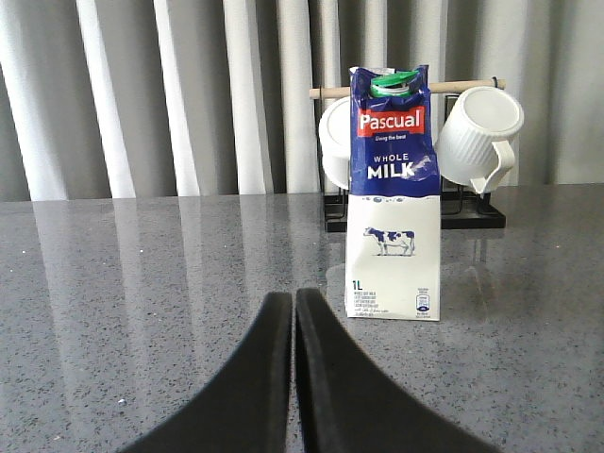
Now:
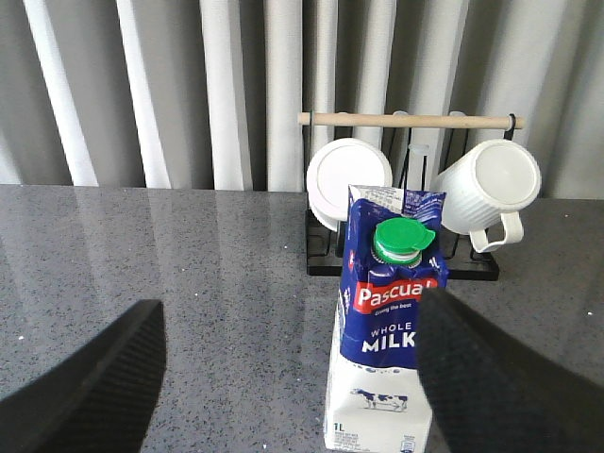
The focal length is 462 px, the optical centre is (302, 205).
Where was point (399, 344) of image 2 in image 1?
[400, 174]
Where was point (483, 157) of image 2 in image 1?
[470, 98]
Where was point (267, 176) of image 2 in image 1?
[286, 180]
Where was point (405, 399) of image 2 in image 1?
[412, 236]
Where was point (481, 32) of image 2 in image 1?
[462, 37]
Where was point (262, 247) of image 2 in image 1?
[284, 220]
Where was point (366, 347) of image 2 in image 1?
[371, 173]
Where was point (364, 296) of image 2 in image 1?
[365, 120]
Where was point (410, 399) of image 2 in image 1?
[416, 236]
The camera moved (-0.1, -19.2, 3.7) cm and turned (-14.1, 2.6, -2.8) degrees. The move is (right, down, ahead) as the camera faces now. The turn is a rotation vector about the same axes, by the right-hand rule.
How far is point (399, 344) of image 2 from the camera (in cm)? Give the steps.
In image 1: (400, 174)
Lens distortion: small
Corrected for the turn = (400, 174) rotated by (14.1, -2.6, 2.8) degrees = (387, 61)
Parallax in y = 61 - 344 = -283 px
Pixels from centre = 61 - 205 = -144 px
Depth = (focal length * move down - pixels from centre * move ahead) / parallax = (462 * (-19.2) - (-144) * 3.7) / (-283) = (-8870.4 - (-532.8)) / (-283) = -8337.6 / (-283) = 29.5 cm
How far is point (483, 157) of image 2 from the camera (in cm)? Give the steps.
In image 1: (470, 98)
Lens distortion: small
Corrected for the turn = (470, 98) rotated by (14.1, -2.6, 2.8) degrees = (469, -20)
Parallax in y = -20 - 157 = -177 px
Pixels from centre = -20 - 205 = -225 px
Depth = (focal length * move down - pixels from centre * move ahead) / parallax = (462 * (-19.2) - (-225) * 3.7) / (-177) = (-8870.4 - (-832.5)) / (-177) = -8037.9 / (-177) = 45.4 cm
